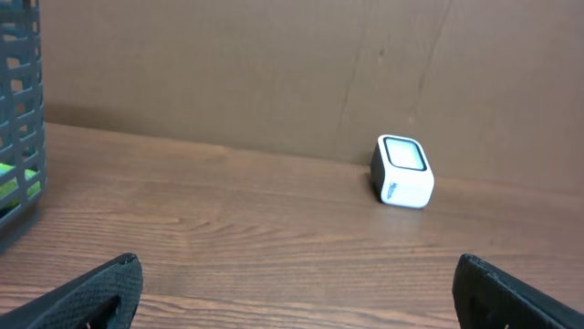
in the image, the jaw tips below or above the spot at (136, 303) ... above
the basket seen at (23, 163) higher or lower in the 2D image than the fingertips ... higher
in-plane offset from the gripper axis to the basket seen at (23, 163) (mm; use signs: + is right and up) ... (-272, -56)
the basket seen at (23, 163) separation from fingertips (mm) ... 339
